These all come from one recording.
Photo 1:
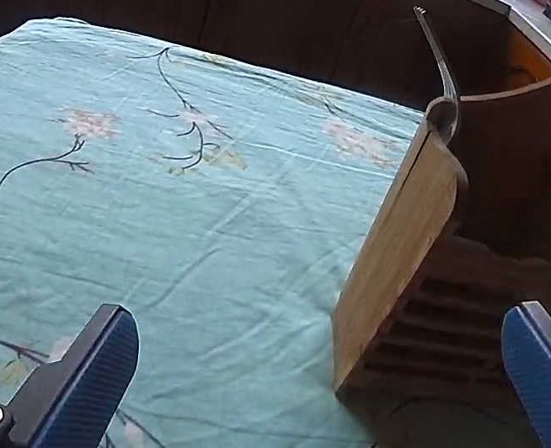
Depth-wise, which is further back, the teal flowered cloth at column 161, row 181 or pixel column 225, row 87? I think pixel column 225, row 87.
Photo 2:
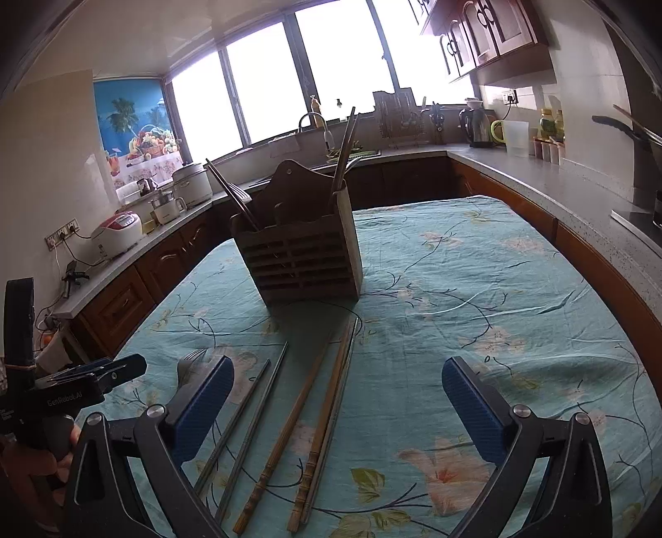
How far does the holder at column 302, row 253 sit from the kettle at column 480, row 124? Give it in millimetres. Best guess: 1291 millimeters.
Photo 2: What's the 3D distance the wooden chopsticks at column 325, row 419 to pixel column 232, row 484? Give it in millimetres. roughly 98 millimeters
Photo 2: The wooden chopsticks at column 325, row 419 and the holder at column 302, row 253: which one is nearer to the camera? The wooden chopsticks is nearer the lens.
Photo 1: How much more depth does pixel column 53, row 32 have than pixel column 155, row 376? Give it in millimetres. 192 millimeters.
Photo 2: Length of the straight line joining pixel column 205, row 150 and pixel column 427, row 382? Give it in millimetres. ~2333 millimeters
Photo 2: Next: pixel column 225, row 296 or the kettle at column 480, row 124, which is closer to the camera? Pretty sure it's pixel column 225, row 296.
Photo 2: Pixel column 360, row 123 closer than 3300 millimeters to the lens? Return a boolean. true
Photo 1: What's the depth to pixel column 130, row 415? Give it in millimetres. Approximately 200 millimeters.
